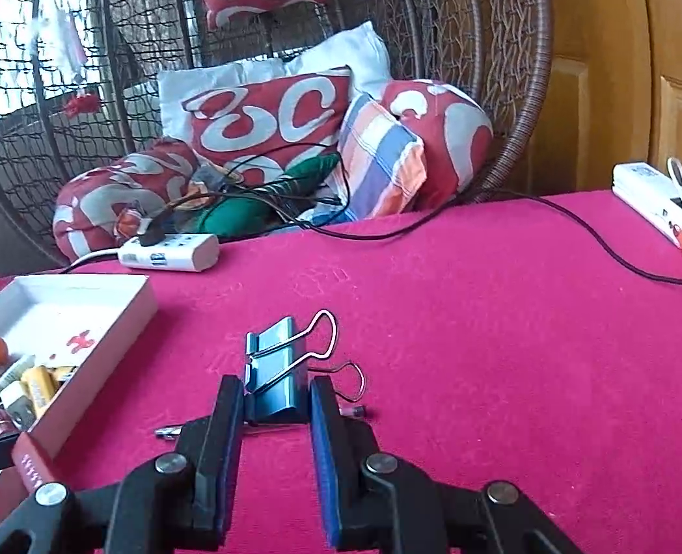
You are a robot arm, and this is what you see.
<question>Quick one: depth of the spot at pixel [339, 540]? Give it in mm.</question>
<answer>about 65 mm</answer>
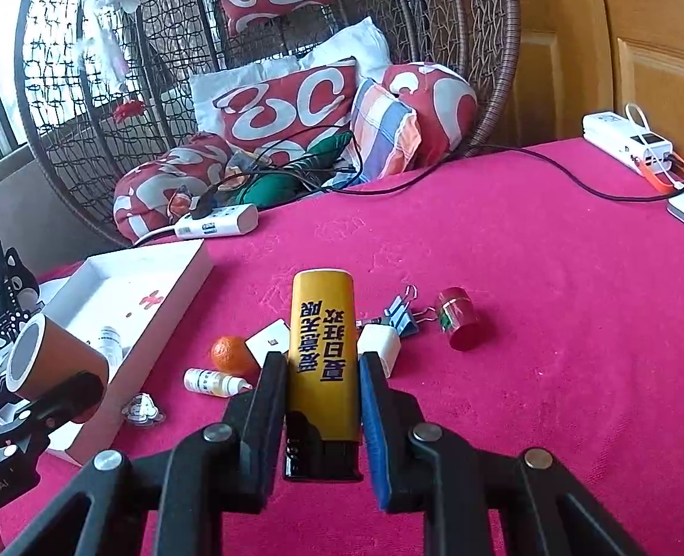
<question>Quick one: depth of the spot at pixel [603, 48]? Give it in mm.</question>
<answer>about 383 mm</answer>
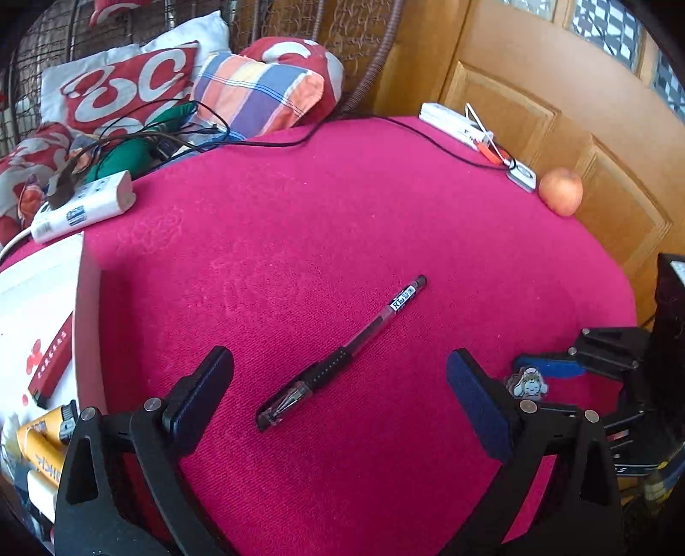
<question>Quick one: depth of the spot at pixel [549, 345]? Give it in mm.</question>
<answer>about 174 mm</answer>
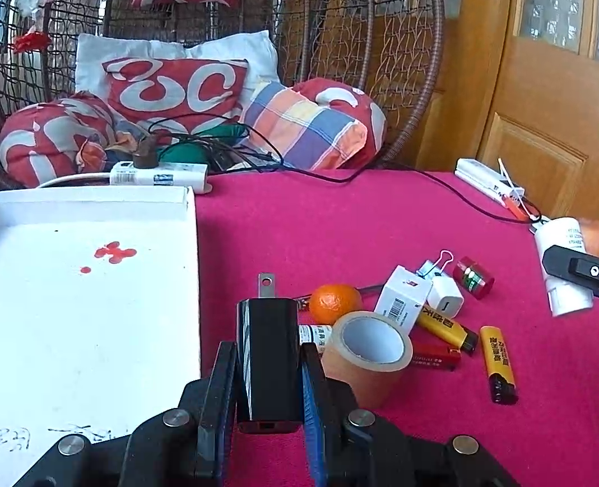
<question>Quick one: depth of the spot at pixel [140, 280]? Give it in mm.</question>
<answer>about 268 mm</answer>
